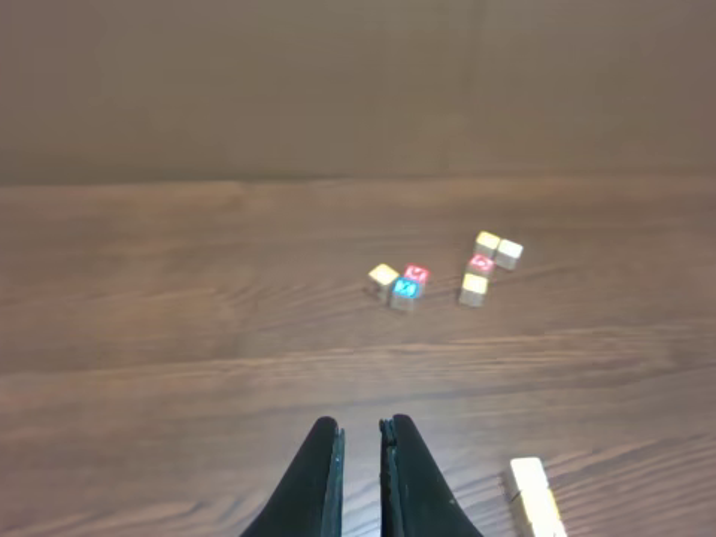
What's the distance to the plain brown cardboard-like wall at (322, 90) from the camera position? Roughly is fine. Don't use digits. Seventy-six centimetres
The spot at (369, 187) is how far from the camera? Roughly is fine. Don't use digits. Eighty-six centimetres
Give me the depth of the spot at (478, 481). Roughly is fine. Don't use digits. Fifty-one centimetres
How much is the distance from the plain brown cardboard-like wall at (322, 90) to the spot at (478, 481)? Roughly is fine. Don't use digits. Fifty-nine centimetres
